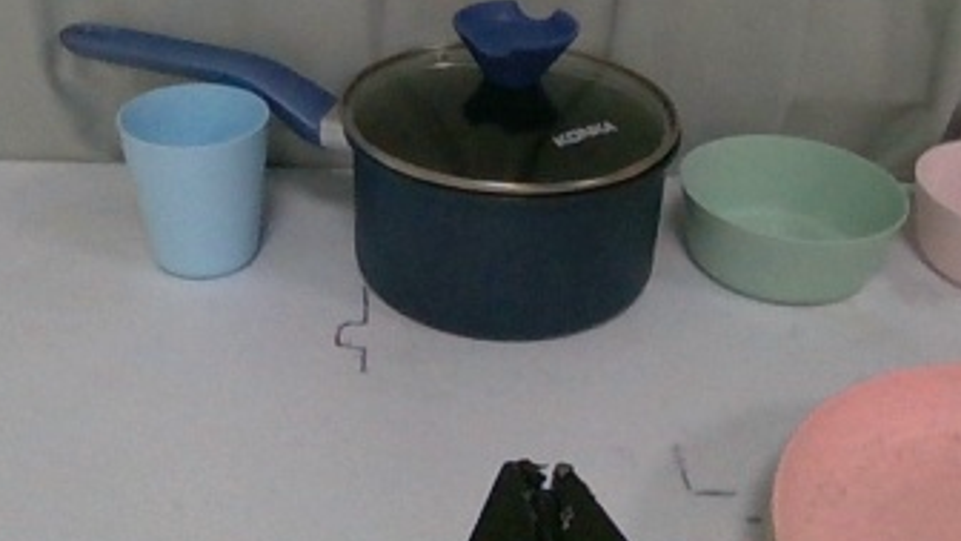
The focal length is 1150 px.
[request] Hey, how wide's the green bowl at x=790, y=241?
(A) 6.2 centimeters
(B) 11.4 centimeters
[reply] B
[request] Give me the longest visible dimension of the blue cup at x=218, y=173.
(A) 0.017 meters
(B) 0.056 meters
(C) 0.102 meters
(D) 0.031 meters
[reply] C
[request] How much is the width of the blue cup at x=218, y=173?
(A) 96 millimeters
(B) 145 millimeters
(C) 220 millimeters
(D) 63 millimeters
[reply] D
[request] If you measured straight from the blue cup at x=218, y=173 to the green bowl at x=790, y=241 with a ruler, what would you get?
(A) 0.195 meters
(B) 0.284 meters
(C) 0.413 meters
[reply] B
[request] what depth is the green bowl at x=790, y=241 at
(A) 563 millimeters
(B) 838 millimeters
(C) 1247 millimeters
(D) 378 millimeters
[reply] A
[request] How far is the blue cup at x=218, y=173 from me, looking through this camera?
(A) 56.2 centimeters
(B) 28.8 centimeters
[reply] A
